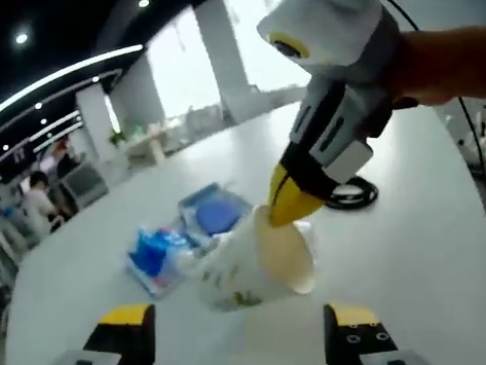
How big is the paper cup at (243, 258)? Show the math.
Actual span ≈ 8.9 cm
Edges: (201, 267), (310, 245)
Span in the image = √((310 − 201)² + (267 − 245)²) = 111 px
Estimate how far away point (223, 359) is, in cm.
18.2
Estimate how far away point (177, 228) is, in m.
0.408
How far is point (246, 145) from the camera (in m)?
0.815
